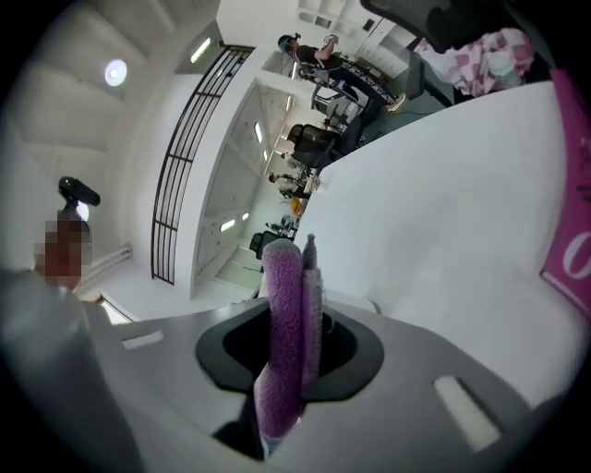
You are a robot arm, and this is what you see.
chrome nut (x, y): not in this picture
